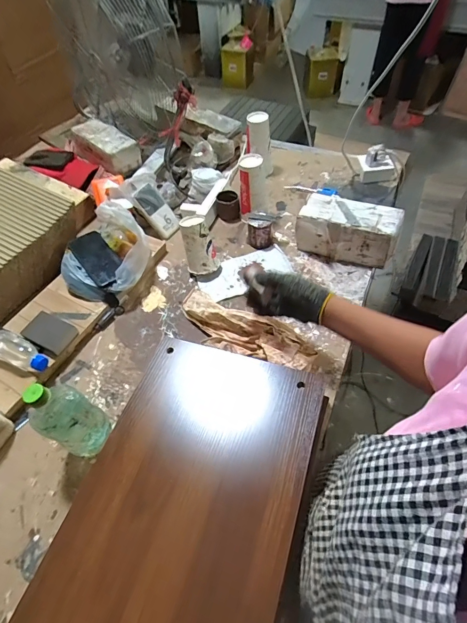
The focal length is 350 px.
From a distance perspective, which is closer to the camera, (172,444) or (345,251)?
(172,444)

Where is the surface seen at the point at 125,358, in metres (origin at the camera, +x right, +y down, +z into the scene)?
(-0.234, 0.103, 0.765)

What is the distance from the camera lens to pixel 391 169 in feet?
3.427

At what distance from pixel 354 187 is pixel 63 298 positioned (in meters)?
0.866

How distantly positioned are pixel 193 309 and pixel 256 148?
2.022ft

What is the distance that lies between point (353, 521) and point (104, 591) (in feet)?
1.165

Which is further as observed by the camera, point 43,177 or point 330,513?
point 43,177

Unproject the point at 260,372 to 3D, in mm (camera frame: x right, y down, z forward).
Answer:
(48, 108, 630)

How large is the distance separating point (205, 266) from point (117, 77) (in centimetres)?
75.5

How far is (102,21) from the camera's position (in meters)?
0.967

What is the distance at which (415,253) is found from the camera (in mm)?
1757

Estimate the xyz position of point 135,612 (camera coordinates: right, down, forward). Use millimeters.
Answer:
(-120, 369, 431)

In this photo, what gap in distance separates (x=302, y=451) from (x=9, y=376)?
59.2 cm

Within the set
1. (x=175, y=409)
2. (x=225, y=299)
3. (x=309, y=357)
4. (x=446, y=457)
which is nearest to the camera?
(x=446, y=457)

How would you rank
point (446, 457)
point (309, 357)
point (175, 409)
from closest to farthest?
1. point (446, 457)
2. point (175, 409)
3. point (309, 357)

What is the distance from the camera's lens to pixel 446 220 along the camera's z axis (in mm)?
1950

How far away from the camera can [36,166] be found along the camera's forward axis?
3.664 ft

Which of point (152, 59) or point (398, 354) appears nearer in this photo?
point (398, 354)

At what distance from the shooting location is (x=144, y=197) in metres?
0.950

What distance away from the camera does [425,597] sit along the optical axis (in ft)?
0.654

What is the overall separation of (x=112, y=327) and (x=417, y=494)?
70.7 cm

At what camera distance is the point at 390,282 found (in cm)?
165.1

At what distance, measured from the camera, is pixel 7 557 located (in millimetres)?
559
